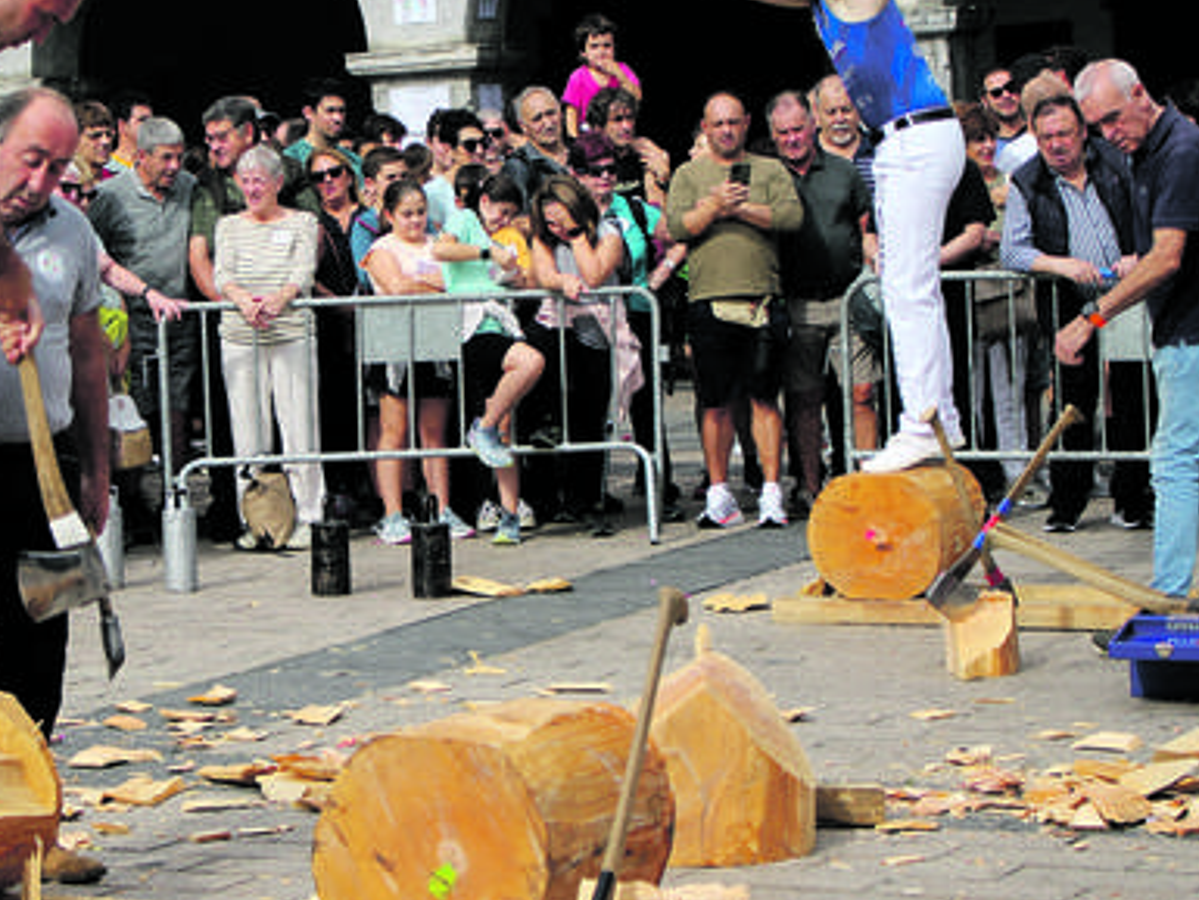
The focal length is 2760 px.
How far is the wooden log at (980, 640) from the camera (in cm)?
916.4
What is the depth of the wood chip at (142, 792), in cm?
767.6
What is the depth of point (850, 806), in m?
7.031
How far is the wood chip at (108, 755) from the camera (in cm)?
828.9
